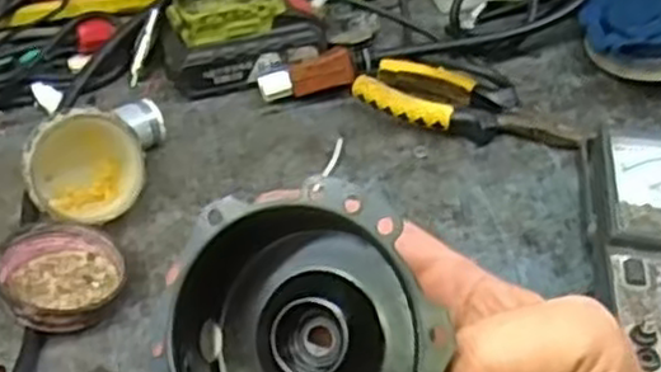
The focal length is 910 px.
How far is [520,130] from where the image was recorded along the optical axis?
551 millimetres

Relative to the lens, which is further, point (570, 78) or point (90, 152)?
point (570, 78)

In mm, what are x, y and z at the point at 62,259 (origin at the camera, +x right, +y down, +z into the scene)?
(-139, 38, 471)

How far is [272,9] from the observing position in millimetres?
584

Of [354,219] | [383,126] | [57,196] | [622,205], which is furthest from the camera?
[383,126]

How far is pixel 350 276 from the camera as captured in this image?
30.5 centimetres

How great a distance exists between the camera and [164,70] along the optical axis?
58.5 cm

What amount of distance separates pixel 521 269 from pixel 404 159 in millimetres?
106

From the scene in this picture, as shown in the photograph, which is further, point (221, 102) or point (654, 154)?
point (221, 102)

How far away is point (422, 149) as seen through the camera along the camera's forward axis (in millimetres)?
549

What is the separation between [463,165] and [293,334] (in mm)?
255

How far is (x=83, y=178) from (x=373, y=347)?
26.2 centimetres

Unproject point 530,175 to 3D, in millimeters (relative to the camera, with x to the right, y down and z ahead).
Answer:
(117, -6, 532)

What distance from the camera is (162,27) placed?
594 mm

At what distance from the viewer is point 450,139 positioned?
553 millimetres

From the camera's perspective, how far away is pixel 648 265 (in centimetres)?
42.2

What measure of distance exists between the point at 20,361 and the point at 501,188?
0.276m

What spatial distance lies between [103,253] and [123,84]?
0.542 feet

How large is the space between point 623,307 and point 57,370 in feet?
0.858

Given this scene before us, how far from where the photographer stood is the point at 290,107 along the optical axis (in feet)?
1.899

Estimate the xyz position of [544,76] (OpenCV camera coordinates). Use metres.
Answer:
(0.144, -0.074, 0.610)

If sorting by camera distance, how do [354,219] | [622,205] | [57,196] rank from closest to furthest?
[354,219] → [622,205] → [57,196]

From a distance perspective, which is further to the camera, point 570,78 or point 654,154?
point 570,78
